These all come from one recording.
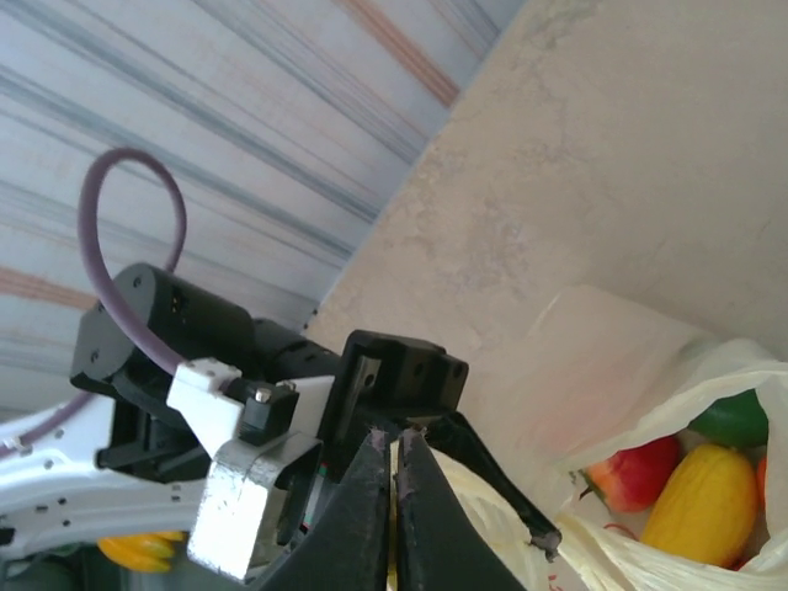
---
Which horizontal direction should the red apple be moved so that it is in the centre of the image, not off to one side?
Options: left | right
left
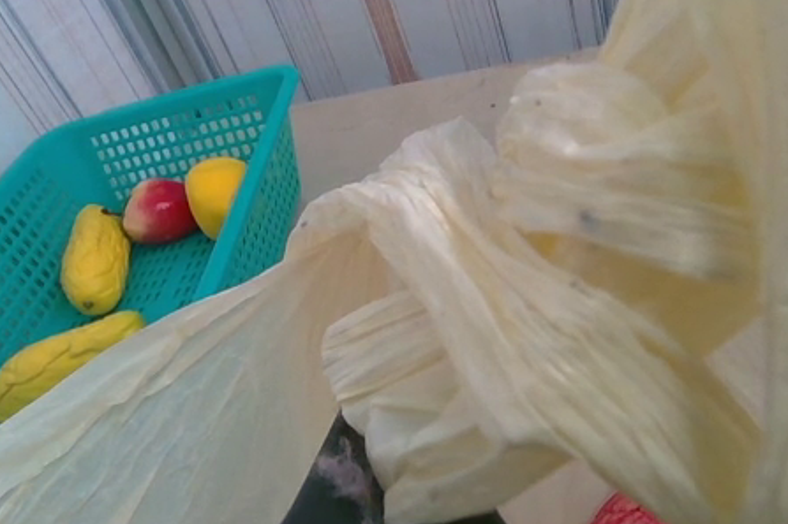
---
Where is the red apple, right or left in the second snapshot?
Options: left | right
left
